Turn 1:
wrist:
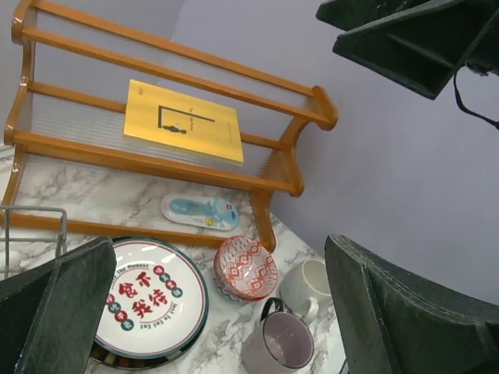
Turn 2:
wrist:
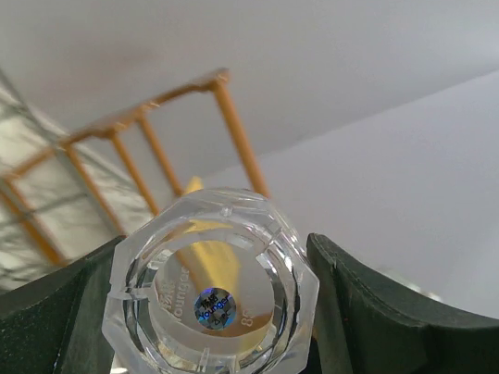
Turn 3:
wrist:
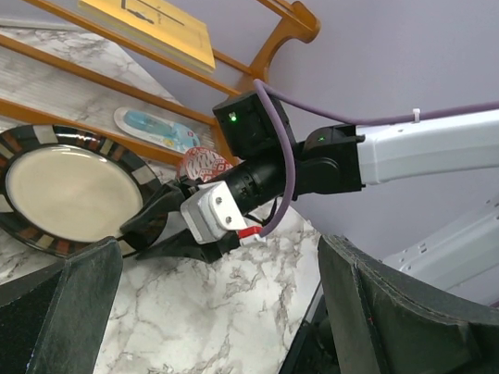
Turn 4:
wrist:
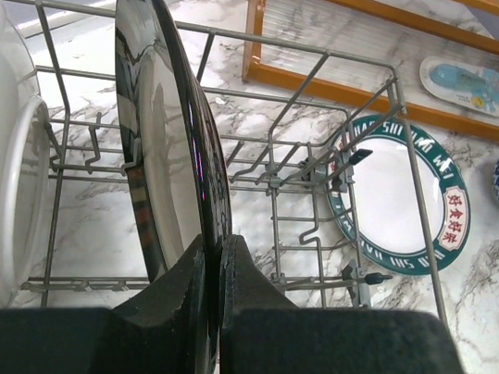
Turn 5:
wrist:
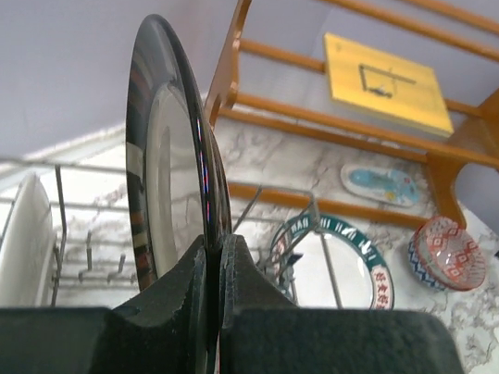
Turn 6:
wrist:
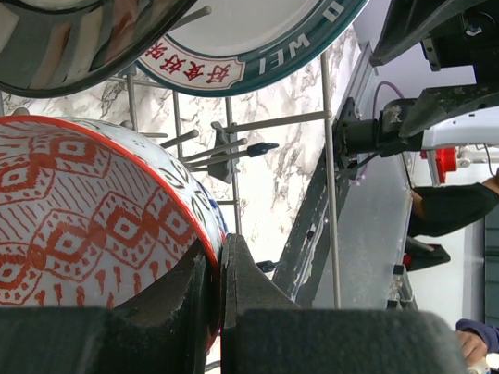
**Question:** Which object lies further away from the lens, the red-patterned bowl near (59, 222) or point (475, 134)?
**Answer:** point (475, 134)

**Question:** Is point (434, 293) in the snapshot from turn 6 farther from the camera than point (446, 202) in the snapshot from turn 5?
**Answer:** yes

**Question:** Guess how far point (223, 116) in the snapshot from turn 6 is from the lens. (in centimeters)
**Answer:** 40.9 cm

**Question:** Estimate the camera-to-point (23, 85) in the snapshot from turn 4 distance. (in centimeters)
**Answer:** 18.2 cm

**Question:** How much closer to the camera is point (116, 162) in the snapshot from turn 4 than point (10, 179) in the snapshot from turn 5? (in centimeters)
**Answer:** 10.4 cm

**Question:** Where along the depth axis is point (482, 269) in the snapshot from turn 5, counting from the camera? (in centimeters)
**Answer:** 56.9 cm

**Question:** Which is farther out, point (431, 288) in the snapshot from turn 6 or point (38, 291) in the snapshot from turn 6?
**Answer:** point (431, 288) in the snapshot from turn 6

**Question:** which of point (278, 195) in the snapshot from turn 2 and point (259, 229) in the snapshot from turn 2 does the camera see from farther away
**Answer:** point (278, 195) in the snapshot from turn 2

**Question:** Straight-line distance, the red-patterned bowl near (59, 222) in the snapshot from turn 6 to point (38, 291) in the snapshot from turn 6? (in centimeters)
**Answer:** 3.4 cm

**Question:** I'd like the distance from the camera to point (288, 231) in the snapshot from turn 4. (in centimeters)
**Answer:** 39.7 cm

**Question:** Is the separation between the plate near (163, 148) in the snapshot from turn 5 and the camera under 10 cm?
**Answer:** no

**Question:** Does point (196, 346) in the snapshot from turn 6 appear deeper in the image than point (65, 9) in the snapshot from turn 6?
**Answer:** no

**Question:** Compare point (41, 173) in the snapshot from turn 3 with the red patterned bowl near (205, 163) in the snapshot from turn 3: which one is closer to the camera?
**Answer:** point (41, 173) in the snapshot from turn 3

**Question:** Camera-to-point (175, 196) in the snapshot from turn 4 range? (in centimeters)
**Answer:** 20.5 cm

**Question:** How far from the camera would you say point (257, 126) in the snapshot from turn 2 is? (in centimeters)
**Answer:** 79.3 cm

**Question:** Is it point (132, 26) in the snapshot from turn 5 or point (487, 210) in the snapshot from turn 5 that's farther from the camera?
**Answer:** point (487, 210) in the snapshot from turn 5

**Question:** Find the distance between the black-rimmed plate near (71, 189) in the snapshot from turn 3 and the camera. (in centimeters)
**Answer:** 44.2 cm

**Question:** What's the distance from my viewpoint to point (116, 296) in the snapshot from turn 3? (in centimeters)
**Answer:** 39.8 cm

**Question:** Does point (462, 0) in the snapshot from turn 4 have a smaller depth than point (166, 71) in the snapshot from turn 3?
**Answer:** yes

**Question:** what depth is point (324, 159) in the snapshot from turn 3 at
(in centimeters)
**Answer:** 36.5 cm

